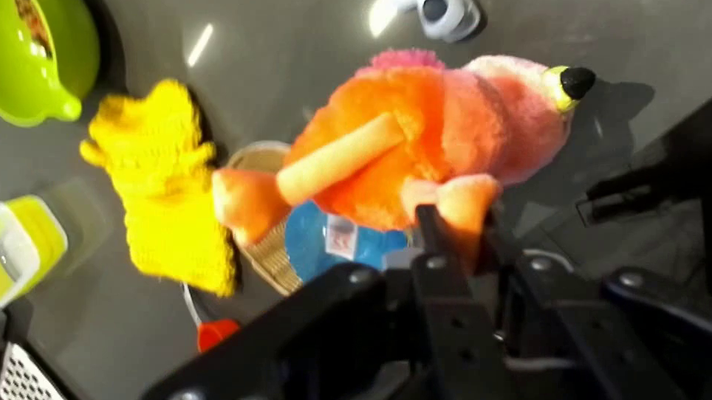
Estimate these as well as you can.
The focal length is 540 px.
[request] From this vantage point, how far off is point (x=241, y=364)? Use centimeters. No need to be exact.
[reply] about 9 centimeters
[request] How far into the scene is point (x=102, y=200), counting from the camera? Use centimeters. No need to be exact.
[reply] about 75 centimeters
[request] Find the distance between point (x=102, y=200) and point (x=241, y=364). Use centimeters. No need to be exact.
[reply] about 74 centimeters
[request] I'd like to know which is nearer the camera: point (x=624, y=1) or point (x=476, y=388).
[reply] point (x=476, y=388)
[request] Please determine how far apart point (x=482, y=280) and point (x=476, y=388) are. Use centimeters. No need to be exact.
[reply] about 8 centimeters
